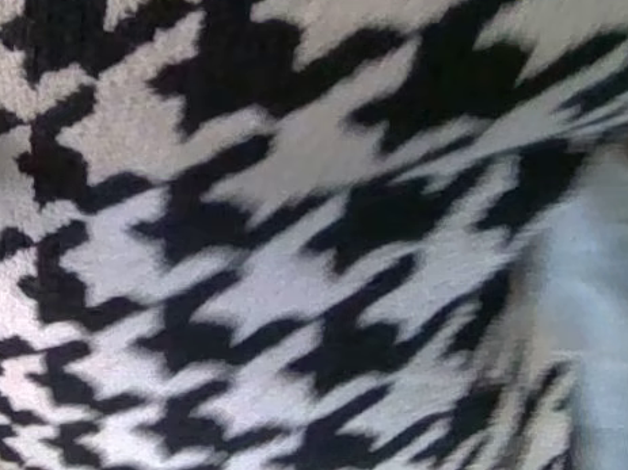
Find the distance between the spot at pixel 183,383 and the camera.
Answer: About 175mm.
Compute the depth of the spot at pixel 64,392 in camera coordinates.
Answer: About 174mm.
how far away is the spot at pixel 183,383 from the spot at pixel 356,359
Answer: About 34mm.
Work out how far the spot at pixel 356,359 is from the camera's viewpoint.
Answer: About 172mm.
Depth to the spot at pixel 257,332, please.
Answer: About 174mm.
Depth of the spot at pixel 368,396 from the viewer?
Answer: About 175mm.
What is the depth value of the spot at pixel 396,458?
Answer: About 181mm.
